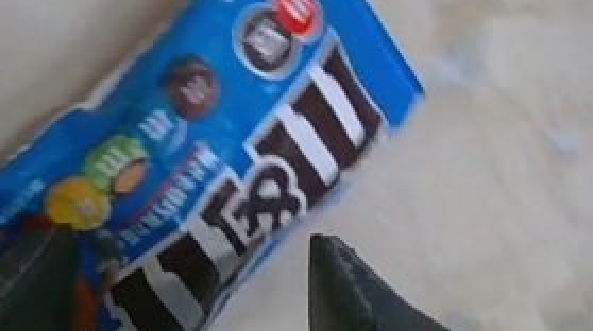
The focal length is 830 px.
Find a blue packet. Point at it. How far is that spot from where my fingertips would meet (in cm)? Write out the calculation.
Where the fingertips would meet: at (188, 247), depth ≈ 14.8 cm
Blue packet: at (232, 126), depth ≈ 15.7 cm
Ahead = object depth - fingertip depth = 15.7 - 14.8 = 0.9 cm
Right of the fingertips ≈ 0.8 cm
Down from the fingertips ≈ -2.1 cm
Distance = √(ahead² + right² + down²) = √(0.9² + 0.8² + (-2.1)²) = 2.4 cm
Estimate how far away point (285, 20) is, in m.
0.165
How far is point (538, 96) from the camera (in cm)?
22.6
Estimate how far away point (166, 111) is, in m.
0.154
